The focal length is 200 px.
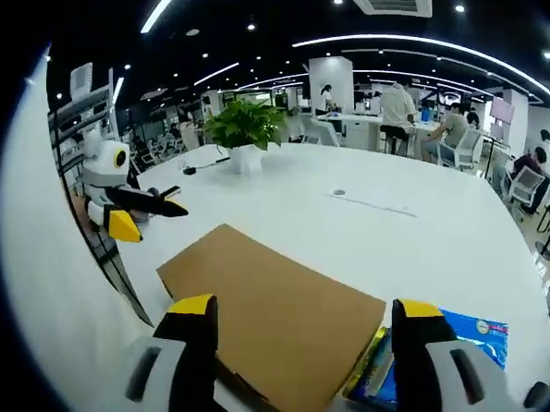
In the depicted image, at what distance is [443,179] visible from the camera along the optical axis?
0.29m

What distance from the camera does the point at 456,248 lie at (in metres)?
0.23

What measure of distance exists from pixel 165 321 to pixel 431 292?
1.016 feet

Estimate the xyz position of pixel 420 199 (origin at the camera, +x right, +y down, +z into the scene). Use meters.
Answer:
(0.240, -0.014, 0.260)

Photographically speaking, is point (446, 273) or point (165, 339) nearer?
point (165, 339)

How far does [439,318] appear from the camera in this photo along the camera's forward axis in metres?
0.06

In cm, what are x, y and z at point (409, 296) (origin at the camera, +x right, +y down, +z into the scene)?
(17.3, 11.9, 19.1)

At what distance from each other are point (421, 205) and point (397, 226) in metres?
0.08

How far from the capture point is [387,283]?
0.20 m

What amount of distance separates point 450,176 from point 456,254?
0.19m

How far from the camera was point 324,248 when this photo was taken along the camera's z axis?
8.47 inches

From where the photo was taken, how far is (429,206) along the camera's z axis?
10.05 inches

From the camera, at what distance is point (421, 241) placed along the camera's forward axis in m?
0.23

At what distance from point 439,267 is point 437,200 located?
0.13m

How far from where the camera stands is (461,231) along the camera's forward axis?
241mm

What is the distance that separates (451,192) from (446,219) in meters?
0.08

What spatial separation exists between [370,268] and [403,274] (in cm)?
5.5

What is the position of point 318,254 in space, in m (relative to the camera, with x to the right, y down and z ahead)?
(0.049, 0.055, 0.212)

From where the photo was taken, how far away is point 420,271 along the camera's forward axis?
0.21 m
